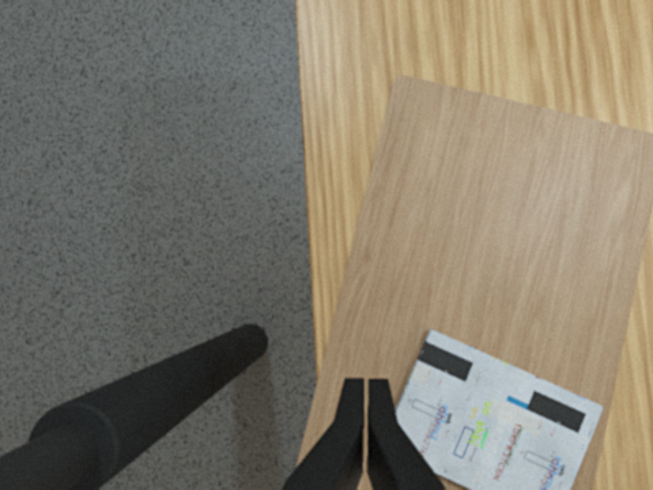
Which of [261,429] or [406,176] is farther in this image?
[261,429]

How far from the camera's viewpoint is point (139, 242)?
1.08 metres

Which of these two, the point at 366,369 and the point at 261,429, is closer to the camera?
the point at 366,369

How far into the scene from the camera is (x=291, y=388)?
40.01 inches

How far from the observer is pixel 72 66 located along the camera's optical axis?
1.12 metres

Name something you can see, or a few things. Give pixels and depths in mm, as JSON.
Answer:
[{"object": "book", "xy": [493, 421], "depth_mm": 389}]

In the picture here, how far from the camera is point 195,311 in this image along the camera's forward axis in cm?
105.1

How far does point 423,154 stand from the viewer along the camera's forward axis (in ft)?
1.38

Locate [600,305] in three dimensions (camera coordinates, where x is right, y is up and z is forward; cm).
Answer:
(27.4, -6.0, 39.5)

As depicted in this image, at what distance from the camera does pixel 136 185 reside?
1.09 metres

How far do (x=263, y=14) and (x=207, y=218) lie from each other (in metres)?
0.55

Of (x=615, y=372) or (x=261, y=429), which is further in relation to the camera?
(x=261, y=429)

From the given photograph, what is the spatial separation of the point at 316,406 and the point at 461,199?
10.01 inches

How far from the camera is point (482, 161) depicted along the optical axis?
0.42 metres

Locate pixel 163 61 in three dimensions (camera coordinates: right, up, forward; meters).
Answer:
(-0.414, 0.471, 1.102)

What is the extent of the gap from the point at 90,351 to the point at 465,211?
3.338 feet

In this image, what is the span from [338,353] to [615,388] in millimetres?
276

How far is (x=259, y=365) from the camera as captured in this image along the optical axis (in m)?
1.03
